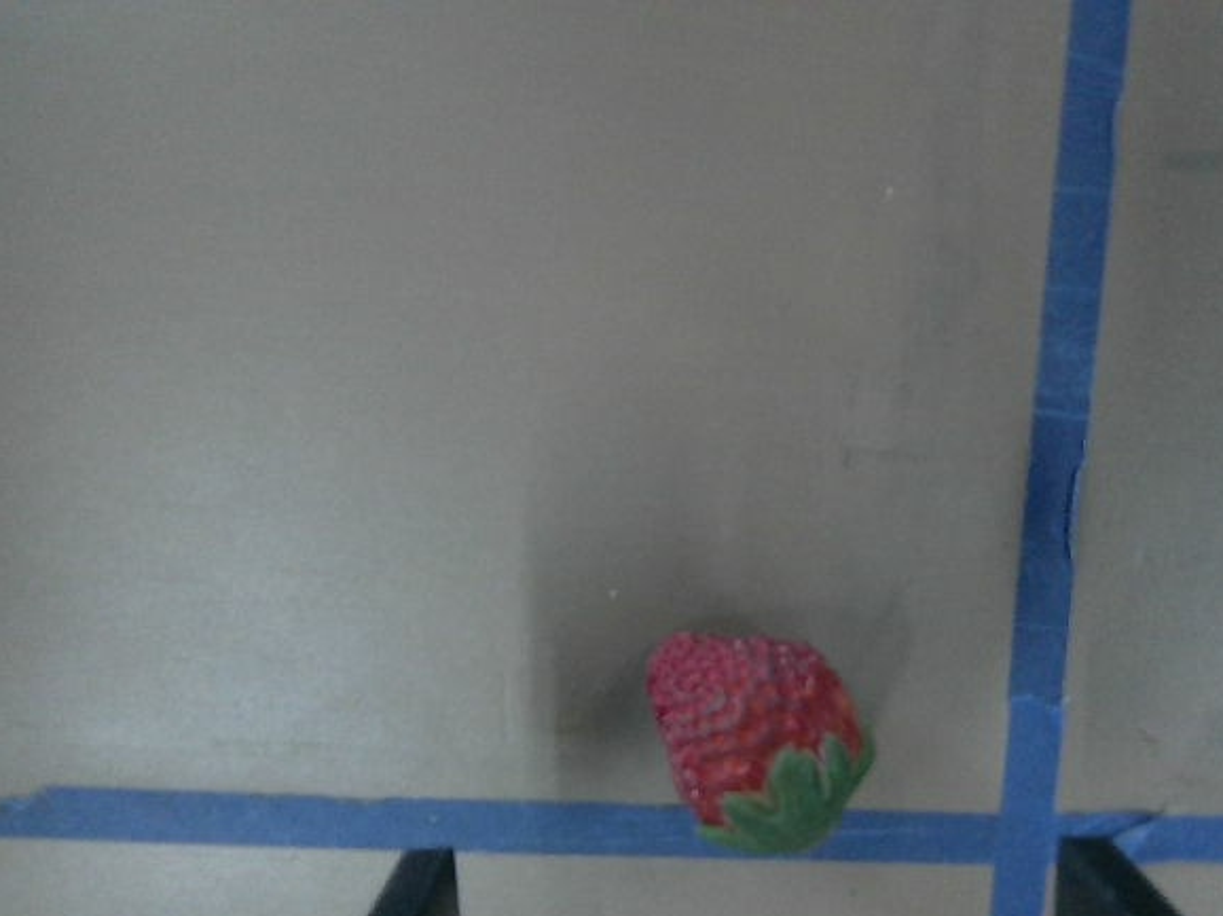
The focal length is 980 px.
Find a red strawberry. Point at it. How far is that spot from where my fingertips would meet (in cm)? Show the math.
Where the fingertips would meet: at (750, 864), depth ≈ 16.0 cm
Red strawberry: at (764, 739), depth ≈ 14.5 cm
Ahead = object depth − fingertip depth = 14.5 − 16.0 = -1.5 cm
Right of the fingertips ≈ 0.1 cm
Down from the fingertips ≈ -2.4 cm
Distance = √(ahead² + right² + down²) = √((-1.5)² + 0.1² + (-2.4)²) = 2.8 cm
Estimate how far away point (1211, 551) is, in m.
0.173
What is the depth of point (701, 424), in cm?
16.6
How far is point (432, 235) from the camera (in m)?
0.160
